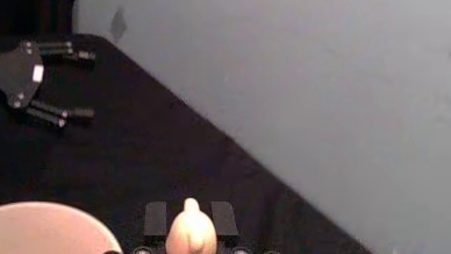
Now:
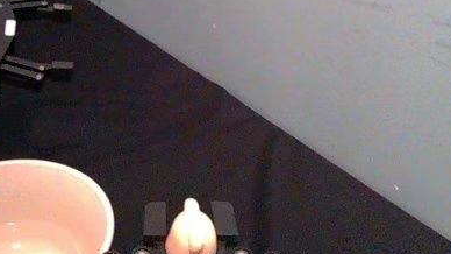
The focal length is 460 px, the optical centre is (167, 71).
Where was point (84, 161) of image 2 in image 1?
[97, 205]
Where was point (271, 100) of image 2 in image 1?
[277, 154]
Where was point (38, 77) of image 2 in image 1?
[61, 123]
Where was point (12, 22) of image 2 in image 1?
[40, 68]
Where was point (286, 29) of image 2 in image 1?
[296, 88]
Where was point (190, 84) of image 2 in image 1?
[200, 131]
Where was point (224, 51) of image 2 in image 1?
[235, 103]
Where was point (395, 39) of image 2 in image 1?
[399, 108]
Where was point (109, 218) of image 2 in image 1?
out of view
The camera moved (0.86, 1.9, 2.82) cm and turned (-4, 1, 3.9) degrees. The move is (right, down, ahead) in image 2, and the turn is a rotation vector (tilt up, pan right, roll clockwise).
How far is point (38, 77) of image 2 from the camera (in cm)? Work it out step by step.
In image 1: (61, 123)
Lens distortion: small
With the camera's turn undone = (61, 123) rotated by (4, -1, -3.9) degrees = (56, 98)
Disparity in y = 98 - 77 = 21 px
Pixels from centre = 98 - 71 = 27 px
Depth = (focal length * move down - pixels from centre * move ahead) / disparity = (460 * 1.9 - 27 * 2.82) / 21 = (874 - 76.14) / 21 = 797.86 / 21 = 38.0 cm
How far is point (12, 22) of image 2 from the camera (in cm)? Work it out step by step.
In image 1: (40, 68)
Lens distortion: small
With the camera's turn undone = (40, 68) rotated by (4, -1, -3.9) degrees = (30, 45)
Disparity in y = 45 - 22 = 23 px
Pixels from centre = 45 - 71 = -26 px
Depth = (focal length * move down - pixels from centre * move ahead) / disparity = (460 * 1.9 - (-26) * 2.82) / 23 = (874 - (-73.32)) / 23 = 947.32 / 23 = 41.2 cm
